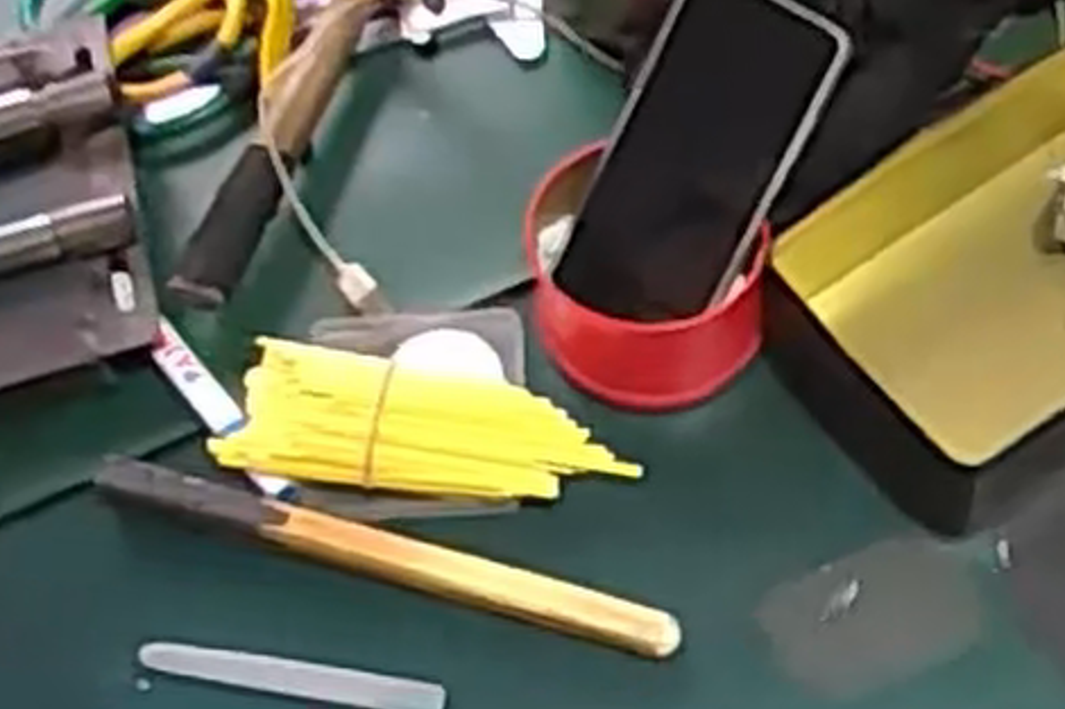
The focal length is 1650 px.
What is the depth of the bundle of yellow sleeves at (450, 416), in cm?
70.7
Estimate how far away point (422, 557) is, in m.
0.685
